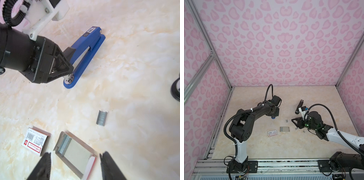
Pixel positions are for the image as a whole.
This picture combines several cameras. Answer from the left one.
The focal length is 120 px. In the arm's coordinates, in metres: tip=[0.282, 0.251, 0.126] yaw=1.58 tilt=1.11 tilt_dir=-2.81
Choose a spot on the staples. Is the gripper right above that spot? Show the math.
Staples: pixel (102, 117)
Spot straight below the gripper: (115, 163)
Error right in the image ≈ -0.011 m
Error up in the image ≈ 0.067 m
Image right, in the arm's axes = (cos(yaw), sin(yaw)) = (cos(1.58), sin(1.58)) = (-0.009, 1.000)
Image up, in the arm's axes = (-sin(yaw), cos(yaw)) = (-1.000, -0.009)
Move = error right * image right + error up * image up = -0.011 * (-0.009, 1.000) + 0.067 * (-1.000, -0.009) = (-0.067, -0.012) m
New position = tip + move = (0.282, 0.251) + (-0.067, -0.012) = (0.215, 0.239) m
Length of the move = sqrt((-0.067)^2 + (-0.012)^2) = 0.068 m
Lined up (within 0.02 m)? 0.068 >= 0.02, so no
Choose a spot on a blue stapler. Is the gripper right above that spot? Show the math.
Blue stapler: pixel (87, 49)
Spot straight below the gripper: (115, 163)
Error right in the image ≈ -0.018 m
Error up in the image ≈ 0.212 m
Image right, in the arm's axes = (cos(yaw), sin(yaw)) = (cos(1.58), sin(1.58)) = (-0.009, 1.000)
Image up, in the arm's axes = (-sin(yaw), cos(yaw)) = (-1.000, -0.009)
Move = error right * image right + error up * image up = -0.018 * (-0.009, 1.000) + 0.212 * (-1.000, -0.009) = (-0.212, -0.020) m
New position = tip + move = (0.282, 0.251) + (-0.212, -0.020) = (0.070, 0.231) m
Length of the move = sqrt((-0.212)^2 + (-0.020)^2) = 0.213 m
Lined up (within 0.02 m)? 0.213 >= 0.02, so no
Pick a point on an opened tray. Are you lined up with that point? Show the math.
Opened tray: pixel (77, 154)
Spot straight below the gripper: (115, 163)
Error right in the image ≈ -0.065 m
Error up in the image ≈ 0.014 m
Image right, in the arm's axes = (cos(yaw), sin(yaw)) = (cos(1.58), sin(1.58)) = (-0.009, 1.000)
Image up, in the arm's axes = (-sin(yaw), cos(yaw)) = (-1.000, -0.009)
Move = error right * image right + error up * image up = -0.065 * (-0.009, 1.000) + 0.014 * (-1.000, -0.009) = (-0.013, -0.065) m
New position = tip + move = (0.282, 0.251) + (-0.013, -0.065) = (0.269, 0.186) m
Length of the move = sqrt((-0.013)^2 + (-0.065)^2) = 0.066 m
Lined up (within 0.02 m)? 0.066 >= 0.02, so no
